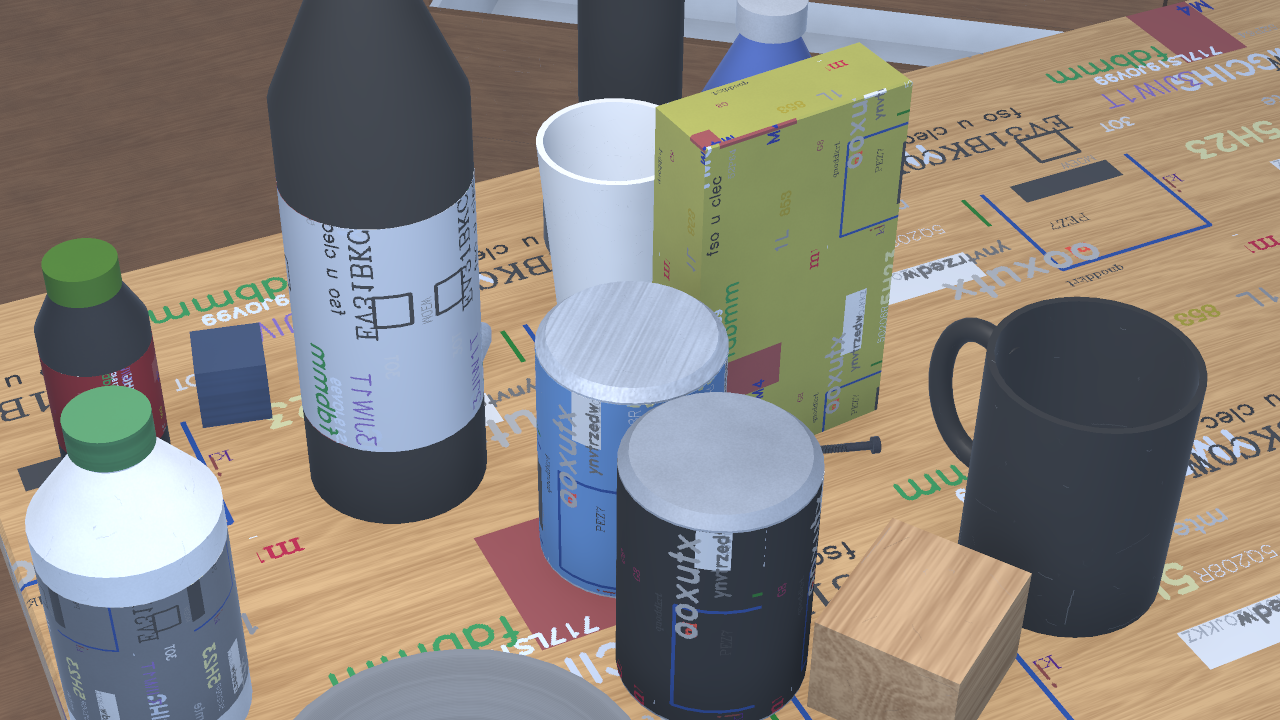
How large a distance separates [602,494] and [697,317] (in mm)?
77

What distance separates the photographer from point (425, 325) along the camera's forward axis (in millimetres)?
811

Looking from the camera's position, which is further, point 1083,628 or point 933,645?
point 1083,628

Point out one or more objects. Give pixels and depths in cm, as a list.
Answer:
- block [230, 375]: 90.2 cm
- bottle [137, 571]: 70.5 cm

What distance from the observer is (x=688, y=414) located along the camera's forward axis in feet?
2.485

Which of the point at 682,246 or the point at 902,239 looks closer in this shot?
the point at 682,246

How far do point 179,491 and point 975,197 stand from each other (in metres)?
0.495

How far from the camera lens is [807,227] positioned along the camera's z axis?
838 mm

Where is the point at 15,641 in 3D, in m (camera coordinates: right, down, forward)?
(-0.591, 0.267, 1.976)

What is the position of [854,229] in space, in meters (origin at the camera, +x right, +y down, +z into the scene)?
(0.088, -0.053, 0.854)

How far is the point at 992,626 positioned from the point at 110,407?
32.4cm

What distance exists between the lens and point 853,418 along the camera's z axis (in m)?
0.924

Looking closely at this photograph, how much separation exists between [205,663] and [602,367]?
0.588ft

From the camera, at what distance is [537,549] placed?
33.83 inches

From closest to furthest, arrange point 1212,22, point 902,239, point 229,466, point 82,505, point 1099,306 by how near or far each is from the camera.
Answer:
point 82,505, point 1099,306, point 229,466, point 902,239, point 1212,22

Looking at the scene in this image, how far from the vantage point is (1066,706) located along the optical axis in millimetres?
796

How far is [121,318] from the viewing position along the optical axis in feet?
2.769

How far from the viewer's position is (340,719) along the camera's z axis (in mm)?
766
